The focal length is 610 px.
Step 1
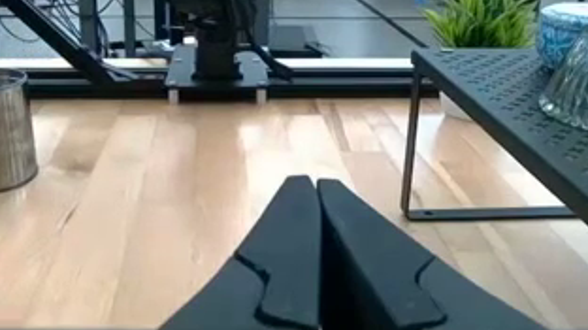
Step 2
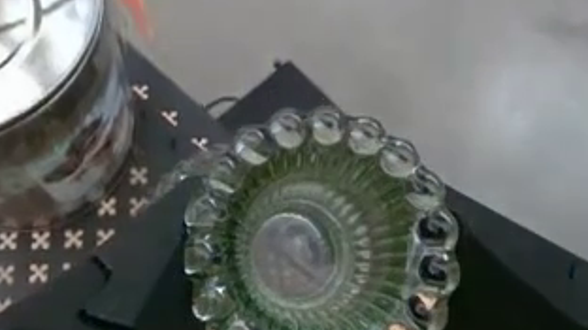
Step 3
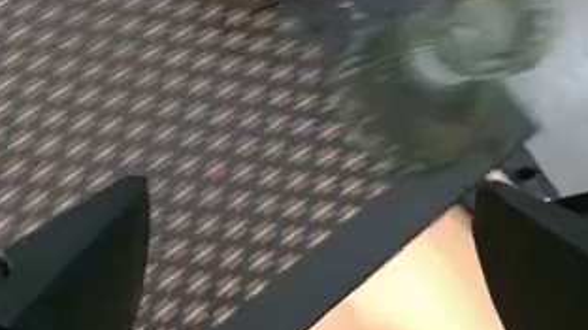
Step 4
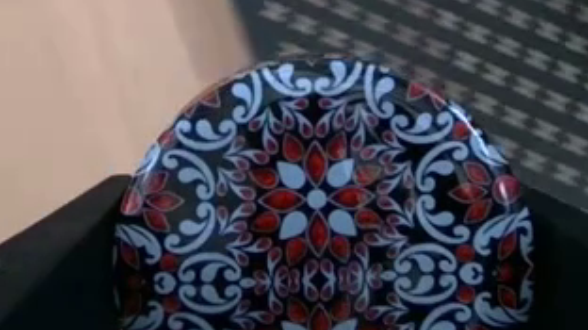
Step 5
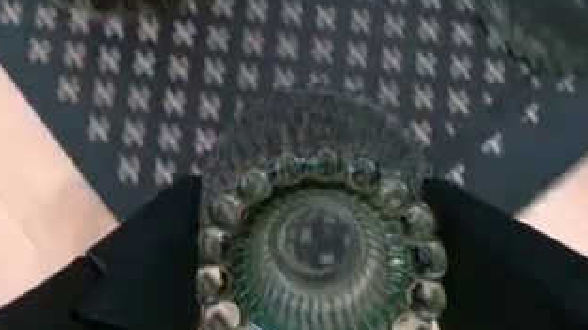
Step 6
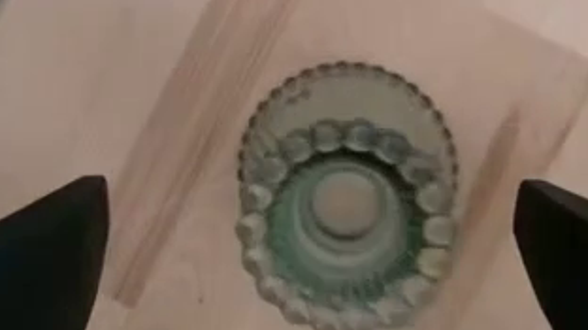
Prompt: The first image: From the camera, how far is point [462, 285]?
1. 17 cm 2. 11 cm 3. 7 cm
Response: 3

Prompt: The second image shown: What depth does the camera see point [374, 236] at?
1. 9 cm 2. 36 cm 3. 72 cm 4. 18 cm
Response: 1

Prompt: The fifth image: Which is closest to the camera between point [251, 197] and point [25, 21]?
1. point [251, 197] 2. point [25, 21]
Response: 1

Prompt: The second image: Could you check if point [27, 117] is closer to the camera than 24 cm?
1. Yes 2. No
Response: 1

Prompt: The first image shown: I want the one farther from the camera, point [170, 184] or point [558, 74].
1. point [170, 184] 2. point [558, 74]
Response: 1

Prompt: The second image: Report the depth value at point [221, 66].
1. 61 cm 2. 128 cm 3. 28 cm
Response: 2

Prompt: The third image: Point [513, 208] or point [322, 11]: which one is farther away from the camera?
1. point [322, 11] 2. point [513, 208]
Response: 1

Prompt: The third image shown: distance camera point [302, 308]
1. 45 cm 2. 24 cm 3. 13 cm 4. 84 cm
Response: 2

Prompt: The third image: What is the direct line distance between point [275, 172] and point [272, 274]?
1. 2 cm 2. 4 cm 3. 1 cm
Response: 2

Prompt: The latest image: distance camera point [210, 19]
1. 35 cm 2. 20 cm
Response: 2

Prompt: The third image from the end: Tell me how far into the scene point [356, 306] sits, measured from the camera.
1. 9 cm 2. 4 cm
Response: 1

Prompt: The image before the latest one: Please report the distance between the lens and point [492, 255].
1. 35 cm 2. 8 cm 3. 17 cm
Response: 2

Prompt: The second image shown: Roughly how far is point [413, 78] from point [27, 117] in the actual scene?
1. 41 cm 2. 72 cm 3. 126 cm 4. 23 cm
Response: 3

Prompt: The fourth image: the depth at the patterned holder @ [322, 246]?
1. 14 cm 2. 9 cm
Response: 2

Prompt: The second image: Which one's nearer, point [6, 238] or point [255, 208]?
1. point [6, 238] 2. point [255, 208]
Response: 2

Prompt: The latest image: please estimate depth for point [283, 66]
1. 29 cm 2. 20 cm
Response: 2

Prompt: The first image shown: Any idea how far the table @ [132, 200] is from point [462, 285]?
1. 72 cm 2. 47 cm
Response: 2

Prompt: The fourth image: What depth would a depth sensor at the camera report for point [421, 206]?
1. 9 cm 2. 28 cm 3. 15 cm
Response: 1

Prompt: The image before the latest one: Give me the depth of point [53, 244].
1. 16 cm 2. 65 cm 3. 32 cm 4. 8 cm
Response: 3

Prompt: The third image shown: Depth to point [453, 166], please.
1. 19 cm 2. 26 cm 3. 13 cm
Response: 2

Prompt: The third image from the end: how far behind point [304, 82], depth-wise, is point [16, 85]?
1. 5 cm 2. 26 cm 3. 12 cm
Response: 2

